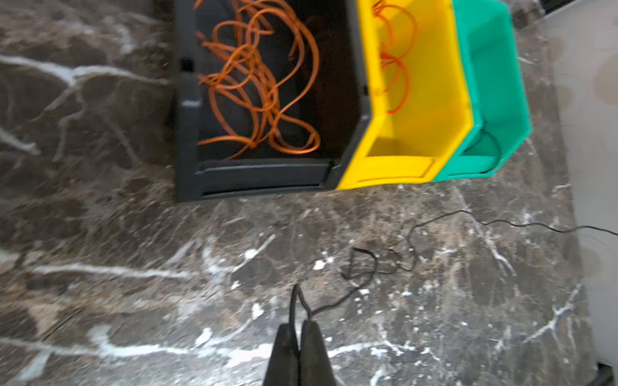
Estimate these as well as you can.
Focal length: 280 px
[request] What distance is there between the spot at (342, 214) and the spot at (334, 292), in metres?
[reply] That's roughly 0.064 metres.
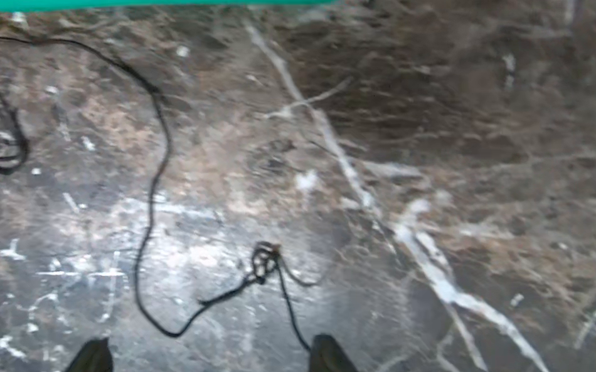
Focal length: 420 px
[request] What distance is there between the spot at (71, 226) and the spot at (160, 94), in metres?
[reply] That's roughly 0.072 metres.
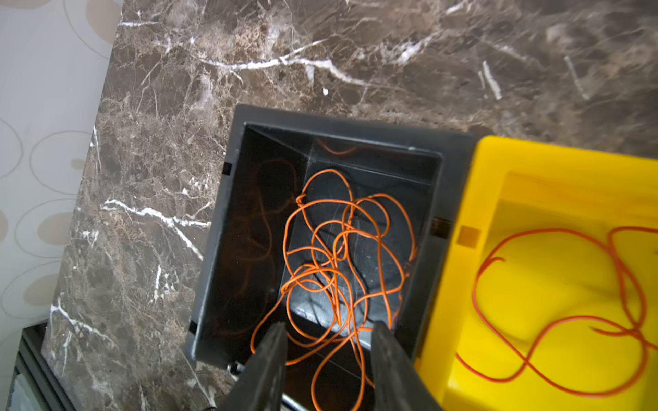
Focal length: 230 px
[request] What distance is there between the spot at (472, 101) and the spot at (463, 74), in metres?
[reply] That's roughly 0.019 metres.
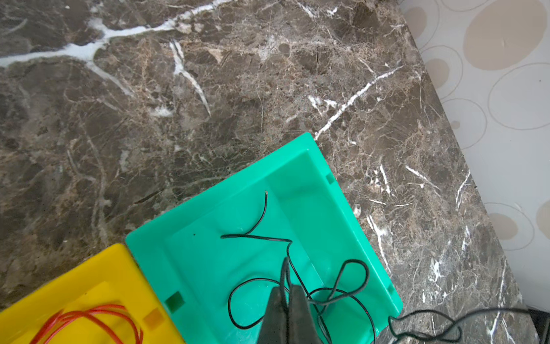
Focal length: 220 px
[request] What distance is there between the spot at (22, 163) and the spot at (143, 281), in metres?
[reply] That's roughly 0.126 metres.
